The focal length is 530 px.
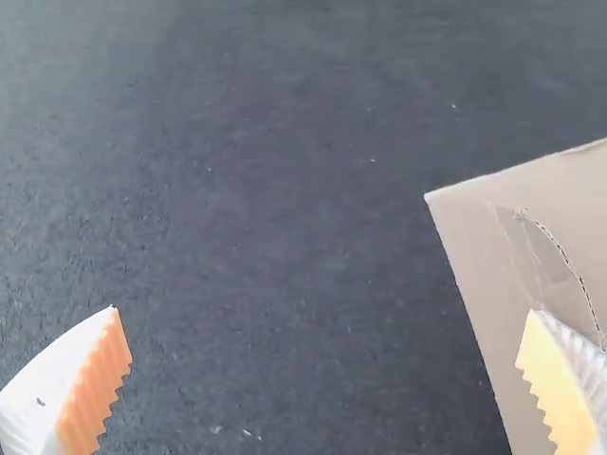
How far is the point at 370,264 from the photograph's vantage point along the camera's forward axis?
296 mm

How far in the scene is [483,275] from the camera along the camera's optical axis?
0.189 meters

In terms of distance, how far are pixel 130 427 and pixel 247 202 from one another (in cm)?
15.3

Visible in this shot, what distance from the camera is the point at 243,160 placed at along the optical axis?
32.6 cm

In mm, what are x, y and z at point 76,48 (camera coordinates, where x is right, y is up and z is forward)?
(-219, 165, 380)

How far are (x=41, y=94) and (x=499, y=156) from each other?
0.360m

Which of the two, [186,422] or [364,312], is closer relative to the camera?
[186,422]

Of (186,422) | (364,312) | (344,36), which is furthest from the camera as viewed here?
(344,36)

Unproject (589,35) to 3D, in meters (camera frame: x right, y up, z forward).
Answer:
(0.240, 0.184, 0.385)

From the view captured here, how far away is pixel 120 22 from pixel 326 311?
1.020 feet

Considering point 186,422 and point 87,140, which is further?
point 87,140

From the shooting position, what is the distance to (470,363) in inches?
10.70

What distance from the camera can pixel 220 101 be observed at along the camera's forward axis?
34.7 cm

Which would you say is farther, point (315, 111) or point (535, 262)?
point (315, 111)

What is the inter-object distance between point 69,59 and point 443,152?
31.6cm

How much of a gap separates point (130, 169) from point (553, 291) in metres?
0.268

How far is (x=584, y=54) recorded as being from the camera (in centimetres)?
37.4

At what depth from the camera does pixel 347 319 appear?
0.283m

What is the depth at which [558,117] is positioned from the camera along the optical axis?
0.343 m

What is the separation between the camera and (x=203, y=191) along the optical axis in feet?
1.040

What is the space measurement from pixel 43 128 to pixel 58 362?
12.27 inches

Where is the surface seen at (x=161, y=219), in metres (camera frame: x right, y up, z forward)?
(-0.102, 0.011, 0.309)

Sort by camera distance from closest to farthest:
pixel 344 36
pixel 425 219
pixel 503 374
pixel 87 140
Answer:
1. pixel 503 374
2. pixel 425 219
3. pixel 87 140
4. pixel 344 36
